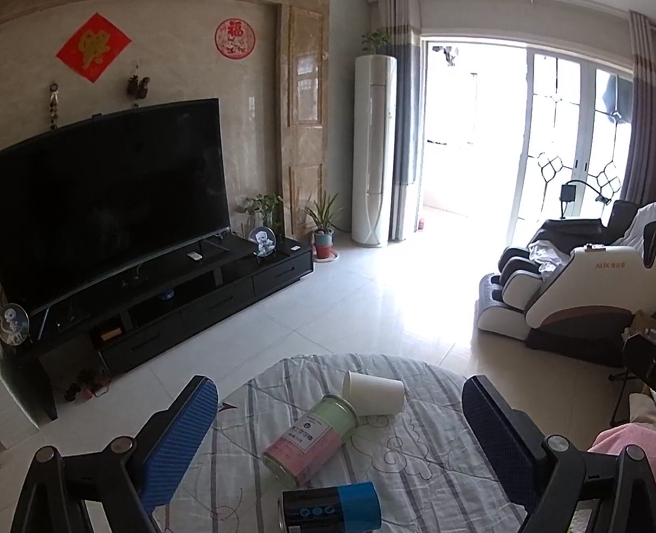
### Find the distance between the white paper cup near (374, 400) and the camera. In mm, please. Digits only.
419

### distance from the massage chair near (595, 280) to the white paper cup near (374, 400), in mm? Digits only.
1496

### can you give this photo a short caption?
a robot gripper reaches toward a cloth-covered surface in a bright living room.

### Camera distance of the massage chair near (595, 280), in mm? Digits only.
1163

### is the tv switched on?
no, the screen is black.

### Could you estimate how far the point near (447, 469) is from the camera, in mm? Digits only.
346

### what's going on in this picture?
a two-jawed gripper is over a striped cloth with a white cup and two cans lying on their sides, in a living room with a big tv, plants, a massage chair and open glass doors.

